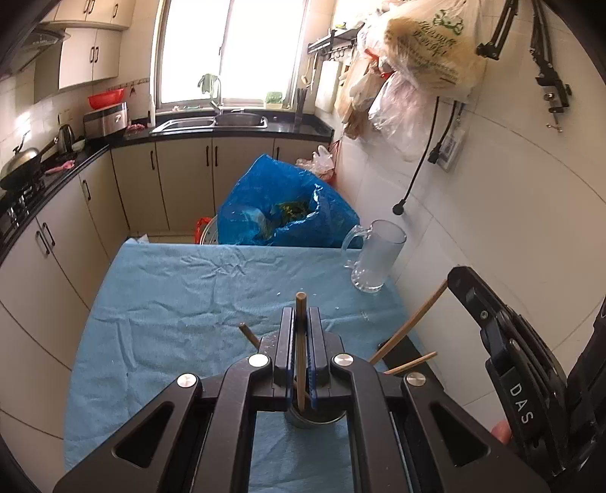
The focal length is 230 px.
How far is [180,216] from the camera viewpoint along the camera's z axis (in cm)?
147.0

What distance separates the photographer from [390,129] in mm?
533

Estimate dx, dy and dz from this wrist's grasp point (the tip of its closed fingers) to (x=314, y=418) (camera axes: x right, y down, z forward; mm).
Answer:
(17, 163, 98)

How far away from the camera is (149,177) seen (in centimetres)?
122.1

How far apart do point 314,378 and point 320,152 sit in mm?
1178

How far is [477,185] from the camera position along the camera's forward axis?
38.4cm

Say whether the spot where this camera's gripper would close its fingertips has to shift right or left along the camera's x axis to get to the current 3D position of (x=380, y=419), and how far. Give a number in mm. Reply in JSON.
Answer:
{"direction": "right", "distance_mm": 23}

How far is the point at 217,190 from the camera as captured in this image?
1.40 m

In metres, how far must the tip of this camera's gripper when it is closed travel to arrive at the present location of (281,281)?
0.37

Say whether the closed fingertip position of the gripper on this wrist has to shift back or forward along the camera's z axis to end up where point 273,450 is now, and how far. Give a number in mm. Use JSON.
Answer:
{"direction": "forward", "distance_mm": 118}

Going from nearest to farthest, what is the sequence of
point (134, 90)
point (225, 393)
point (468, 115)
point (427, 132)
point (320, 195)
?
point (225, 393) < point (468, 115) < point (427, 132) < point (320, 195) < point (134, 90)

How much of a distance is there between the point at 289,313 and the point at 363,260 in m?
0.40

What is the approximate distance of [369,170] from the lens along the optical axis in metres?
0.87

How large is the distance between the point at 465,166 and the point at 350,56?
0.98 metres

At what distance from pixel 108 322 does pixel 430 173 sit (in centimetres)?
84.1

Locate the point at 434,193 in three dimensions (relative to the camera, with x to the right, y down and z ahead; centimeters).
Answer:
(35.4, -15.9, 52.6)

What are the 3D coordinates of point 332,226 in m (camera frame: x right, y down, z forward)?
(0.096, -0.081, 0.697)

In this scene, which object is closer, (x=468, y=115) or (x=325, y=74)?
(x=468, y=115)

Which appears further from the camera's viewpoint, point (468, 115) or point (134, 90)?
point (134, 90)

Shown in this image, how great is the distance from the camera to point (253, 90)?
58.77 inches

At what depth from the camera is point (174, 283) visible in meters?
0.44

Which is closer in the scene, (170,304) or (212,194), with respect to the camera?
(170,304)

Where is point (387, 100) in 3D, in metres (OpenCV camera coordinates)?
(0.224, -0.395, 0.476)

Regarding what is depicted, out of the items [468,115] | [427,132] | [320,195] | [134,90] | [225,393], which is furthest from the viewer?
[134,90]

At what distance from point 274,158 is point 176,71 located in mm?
1234

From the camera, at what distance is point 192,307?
41.0cm

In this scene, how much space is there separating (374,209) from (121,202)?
163.9 cm
